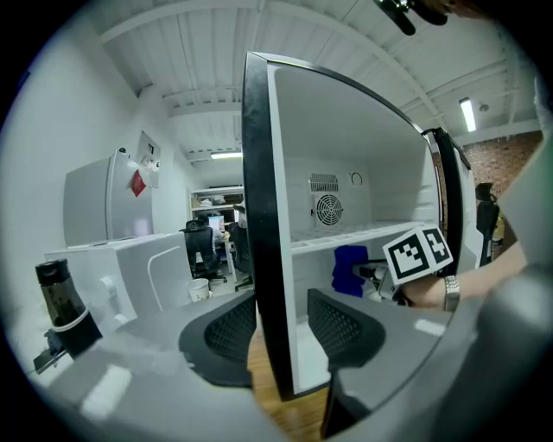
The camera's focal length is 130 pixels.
Query: Along the viewing direction, how far away is pixel (x=301, y=306) (m)?
Result: 0.32 m
Query: Along the viewing direction, how far away is pixel (x=192, y=205) (m)?
Result: 2.79 m
Query: Along the viewing direction, how far away is pixel (x=206, y=210) (m)?
Result: 2.96 m
Query: Along the viewing direction, how far away is pixel (x=164, y=222) (m)?
Result: 1.55 m
Query: Along the viewing direction, how far away is pixel (x=185, y=121) (m)?
Result: 1.62 m
Query: Along the viewing direction, how far away is pixel (x=231, y=168) (m)?
Result: 3.32 m
Query: I'd like the distance from the camera to pixel (x=388, y=286). [m]
Result: 0.17 m
Query: Between pixel (x=185, y=121) and pixel (x=301, y=306), how far is it (m)?
Result: 3.00 m
